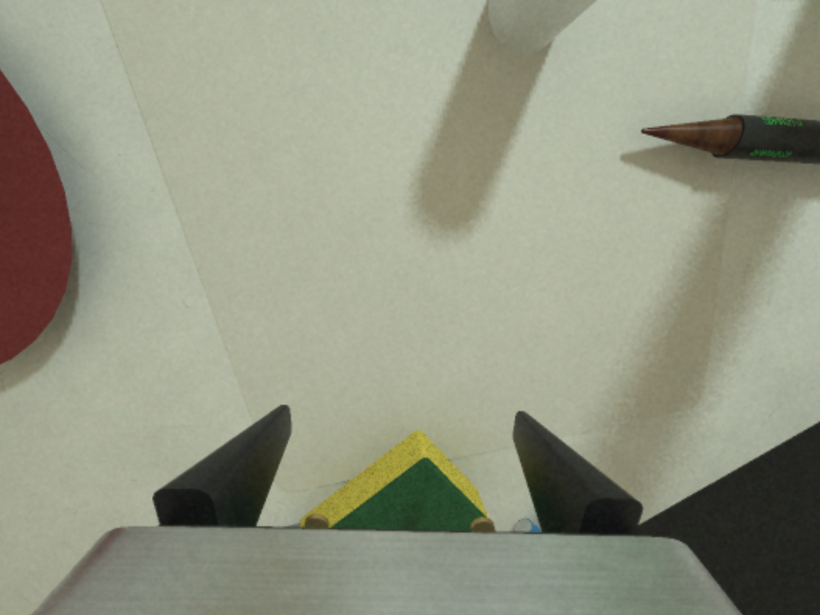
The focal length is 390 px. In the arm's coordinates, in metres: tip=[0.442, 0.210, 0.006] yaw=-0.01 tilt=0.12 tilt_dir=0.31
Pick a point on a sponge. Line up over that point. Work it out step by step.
Sponge: at (405, 492)
Where the gripper would land: (388, 345)
Offset right in the image ≈ 0.008 m
Offset up in the image ≈ -0.073 m
Image right, in the arm's axes = (cos(yaw), sin(yaw)) = (cos(-0.01), sin(-0.01)) = (1.000, -0.010)
Image up, in the arm's axes = (-sin(yaw), cos(yaw)) = (0.010, 1.000)
Move = offset right · image right + offset up · image up = 0.008 · (1.000, -0.010) + (-0.073) · (0.010, 1.000) = (0.007, -0.073) m
New position = tip + move = (0.442, 0.210) + (0.007, -0.073) = (0.449, 0.137) m
Distance to move = √(0.007² + (-0.073)²) = 0.073 m
Already lined up (within 0.02 m)? 0.073 ≥ 0.02, so no
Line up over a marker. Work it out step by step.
Marker: at (763, 139)
Where the gripper would land: (388, 345)
Offset right in the image ≈ 0.176 m
Offset up in the image ≈ 0.109 m
Image right, in the arm's axes = (cos(yaw), sin(yaw)) = (cos(-0.01), sin(-0.01)) = (1.000, -0.010)
Image up, in the arm's axes = (-sin(yaw), cos(yaw)) = (0.010, 1.000)
Move = offset right · image right + offset up · image up = 0.176 · (1.000, -0.010) + 0.109 · (0.010, 1.000) = (0.177, 0.107) m
New position = tip + move = (0.442, 0.210) + (0.177, 0.107) = (0.619, 0.317) m
Distance to move = √(0.177² + 0.107²) = 0.207 m
Already lined up (within 0.02 m)? 0.207 ≥ 0.02, so no
